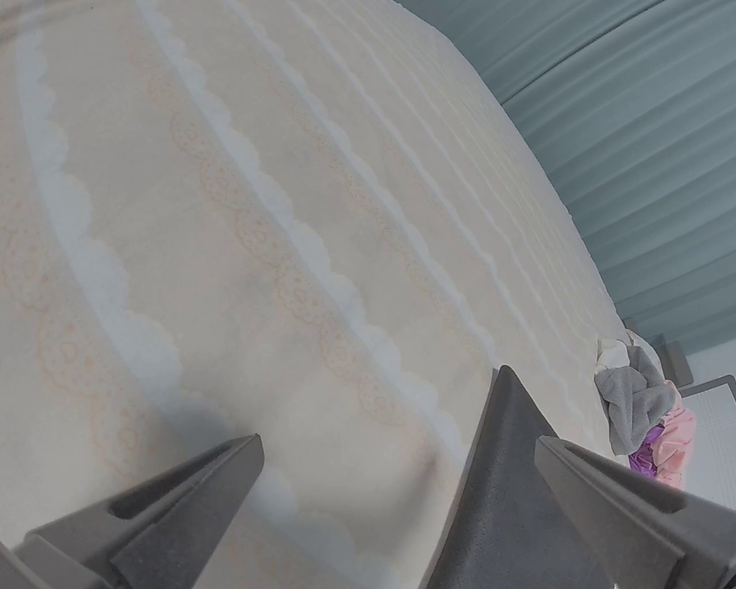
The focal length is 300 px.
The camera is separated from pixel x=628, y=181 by one thousand thirteen millimetres.
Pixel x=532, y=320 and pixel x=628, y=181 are one thousand three hundred seventy-six millimetres apart.
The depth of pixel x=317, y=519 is eighty-seven millimetres.
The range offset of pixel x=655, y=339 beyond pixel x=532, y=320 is nine hundred twenty-seven millimetres.
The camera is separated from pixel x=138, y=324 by seventy-nine millimetres.
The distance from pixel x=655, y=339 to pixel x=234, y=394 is one thousand nine hundred seventy-nine millimetres.
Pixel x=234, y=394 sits ninety millimetres from the camera.
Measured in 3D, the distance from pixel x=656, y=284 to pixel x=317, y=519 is one thousand seven hundred eighty-seven millimetres.
